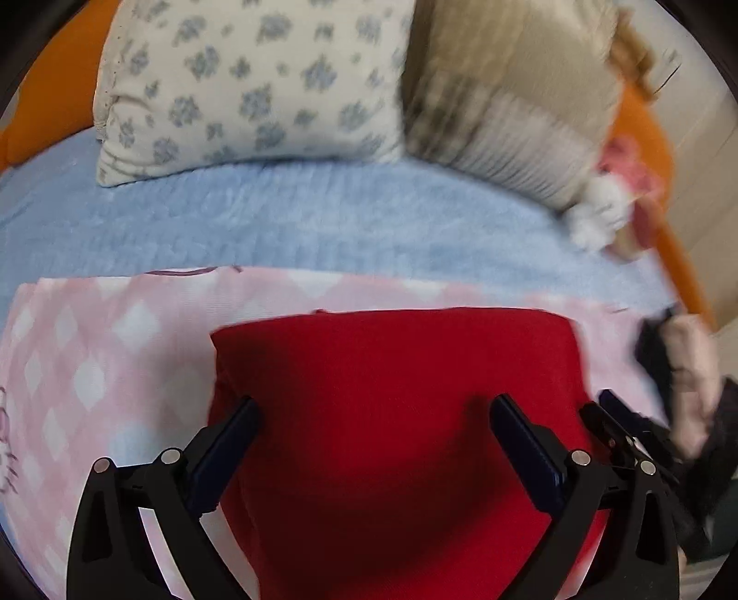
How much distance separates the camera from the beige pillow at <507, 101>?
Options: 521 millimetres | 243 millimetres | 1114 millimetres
243 millimetres
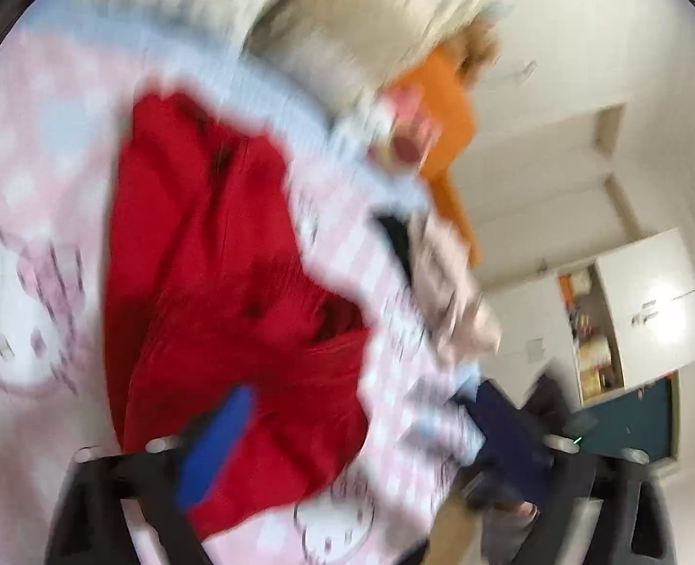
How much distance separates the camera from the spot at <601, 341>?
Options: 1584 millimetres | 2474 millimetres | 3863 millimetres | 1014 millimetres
1584 millimetres
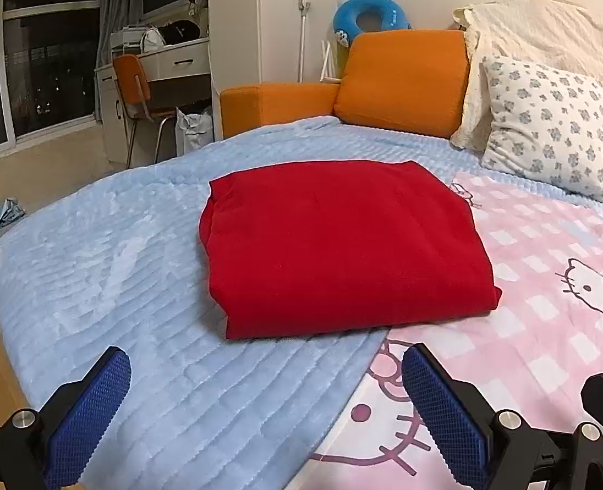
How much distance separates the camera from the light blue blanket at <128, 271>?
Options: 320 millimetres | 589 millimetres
320 millimetres
